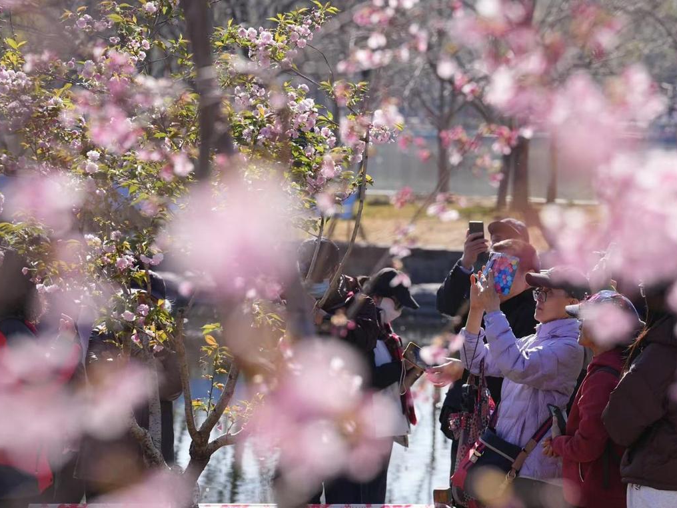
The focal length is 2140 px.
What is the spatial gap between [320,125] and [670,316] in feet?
5.81

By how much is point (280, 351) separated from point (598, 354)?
1392 mm

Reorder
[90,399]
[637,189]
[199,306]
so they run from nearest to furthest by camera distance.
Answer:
[637,189], [90,399], [199,306]

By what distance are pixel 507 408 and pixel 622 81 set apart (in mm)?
1484

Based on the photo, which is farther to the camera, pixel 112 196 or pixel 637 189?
pixel 112 196

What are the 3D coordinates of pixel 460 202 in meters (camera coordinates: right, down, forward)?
(0.63, -0.27, 11.16)

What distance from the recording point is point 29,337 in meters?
7.00

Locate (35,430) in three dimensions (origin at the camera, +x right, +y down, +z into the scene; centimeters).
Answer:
(-99, 57, 697)

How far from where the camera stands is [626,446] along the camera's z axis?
22.6 ft

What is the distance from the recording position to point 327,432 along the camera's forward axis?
647cm

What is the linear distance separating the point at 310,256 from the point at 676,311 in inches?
88.7

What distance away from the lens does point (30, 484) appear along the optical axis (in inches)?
276

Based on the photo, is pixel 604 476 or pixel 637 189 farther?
pixel 604 476

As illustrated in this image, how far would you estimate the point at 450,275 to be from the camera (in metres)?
9.93

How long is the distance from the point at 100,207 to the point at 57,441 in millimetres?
841

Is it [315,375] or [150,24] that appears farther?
[150,24]

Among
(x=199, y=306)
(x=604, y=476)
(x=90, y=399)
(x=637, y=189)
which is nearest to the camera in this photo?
(x=637, y=189)

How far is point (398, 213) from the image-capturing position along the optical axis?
3971 cm

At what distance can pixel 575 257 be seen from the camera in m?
7.56

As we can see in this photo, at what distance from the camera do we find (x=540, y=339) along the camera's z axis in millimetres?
7905

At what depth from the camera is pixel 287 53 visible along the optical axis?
797cm

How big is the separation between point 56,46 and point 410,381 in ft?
7.50

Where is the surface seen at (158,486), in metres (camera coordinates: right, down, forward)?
(-0.68, 0.88, 8.12)
